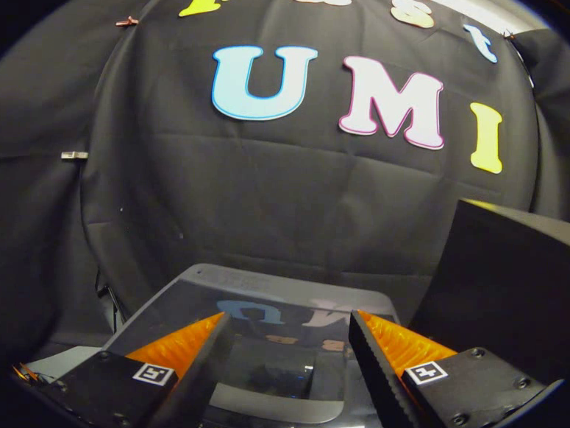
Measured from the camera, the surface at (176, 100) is 21.4 cm away.
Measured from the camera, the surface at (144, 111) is 21.4 cm away.
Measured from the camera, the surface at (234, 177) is 22.9 cm away.
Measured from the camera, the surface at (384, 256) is 23.8 cm away.
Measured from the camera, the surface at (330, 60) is 20.2 cm away.
